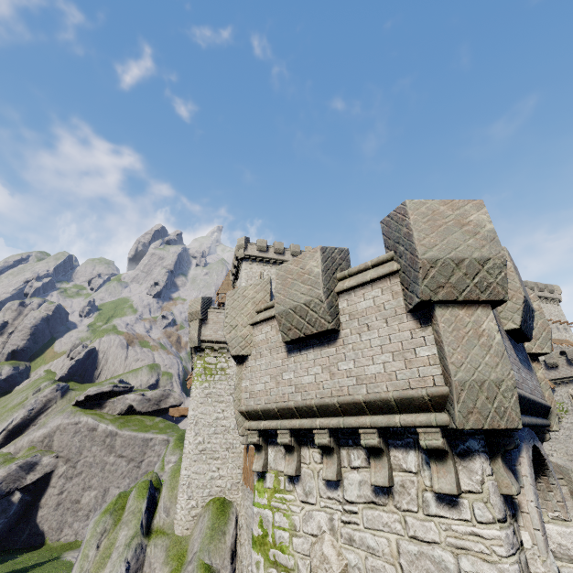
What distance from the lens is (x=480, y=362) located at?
13.4ft

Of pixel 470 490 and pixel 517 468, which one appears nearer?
pixel 470 490

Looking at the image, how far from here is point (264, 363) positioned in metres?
6.98

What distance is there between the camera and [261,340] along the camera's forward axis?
734 cm

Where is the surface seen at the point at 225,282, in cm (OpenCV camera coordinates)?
(-1115, -64, 5387)

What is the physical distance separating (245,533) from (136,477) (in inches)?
1587

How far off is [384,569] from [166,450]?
150 ft

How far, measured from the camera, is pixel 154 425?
5459 centimetres

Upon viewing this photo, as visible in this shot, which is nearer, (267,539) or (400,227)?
(400,227)

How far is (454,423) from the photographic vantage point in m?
3.93

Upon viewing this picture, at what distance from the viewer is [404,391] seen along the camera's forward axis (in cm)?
449

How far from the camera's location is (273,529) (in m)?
5.96

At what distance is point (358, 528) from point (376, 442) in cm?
154

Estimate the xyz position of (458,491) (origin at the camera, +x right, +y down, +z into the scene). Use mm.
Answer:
(2344, 2801, 3950)

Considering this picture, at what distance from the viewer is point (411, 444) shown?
4.67 meters

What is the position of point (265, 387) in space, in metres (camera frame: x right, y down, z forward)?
(-0.47, 2.34, 6.70)

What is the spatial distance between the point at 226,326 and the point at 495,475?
6.05m

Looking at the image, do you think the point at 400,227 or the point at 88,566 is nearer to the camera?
the point at 400,227

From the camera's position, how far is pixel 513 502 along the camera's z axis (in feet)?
14.1

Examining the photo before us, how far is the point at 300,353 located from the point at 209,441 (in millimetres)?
17731

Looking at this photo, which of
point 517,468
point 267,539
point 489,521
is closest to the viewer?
point 489,521

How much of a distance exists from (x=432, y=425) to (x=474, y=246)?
2.77 m

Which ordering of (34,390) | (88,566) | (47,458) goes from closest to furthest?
(88,566) → (47,458) → (34,390)
